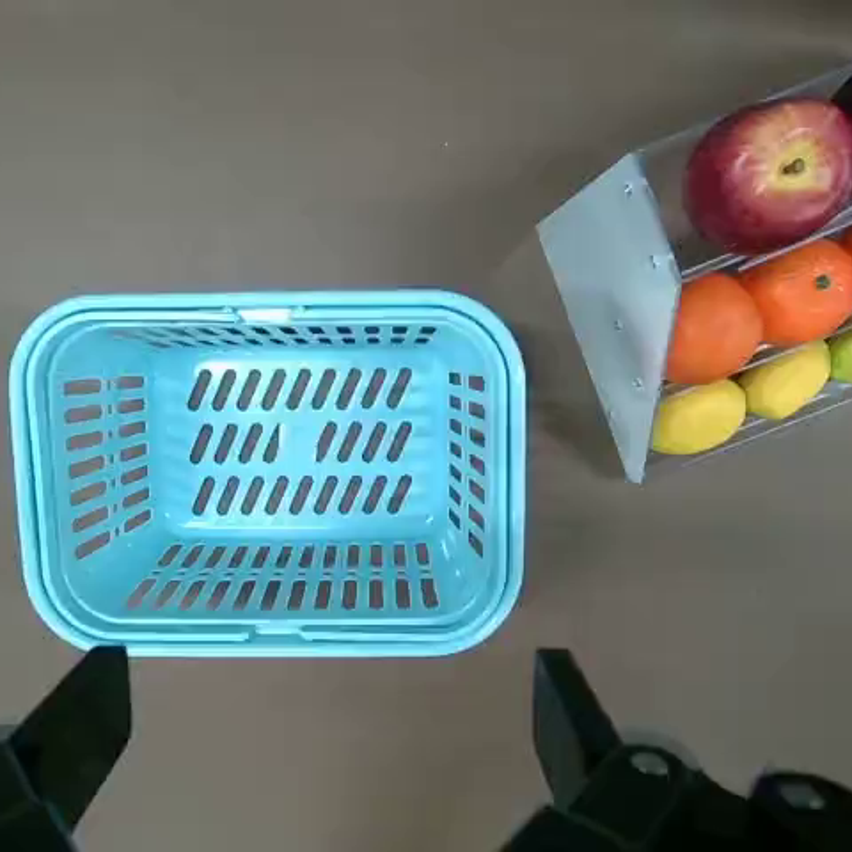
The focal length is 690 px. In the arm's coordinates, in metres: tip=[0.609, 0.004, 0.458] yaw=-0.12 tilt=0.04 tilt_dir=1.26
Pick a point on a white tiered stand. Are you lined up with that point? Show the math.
White tiered stand: pixel (618, 293)
Going straight down, the gripper lands at: (368, 446)
Offset right in the image ≈ 0.171 m
Offset up in the image ≈ 0.116 m
Image right, in the arm's axes = (cos(yaw), sin(yaw)) = (cos(-0.12), sin(-0.12)) = (0.993, -0.120)
Image up, in the arm's axes = (-sin(yaw), cos(yaw)) = (0.120, 0.993)
Move = offset right × image right + offset up × image up = 0.171 × (0.993, -0.120) + 0.116 × (0.120, 0.993) = (0.184, 0.095) m
Target = tip + move = (0.609, 0.004) + (0.184, 0.095) = (0.793, 0.099) m
Length of the move = √(0.184² + 0.095²) = 0.207 m
Lined up (within 0.02 m)? 0.207 ≥ 0.02, so no
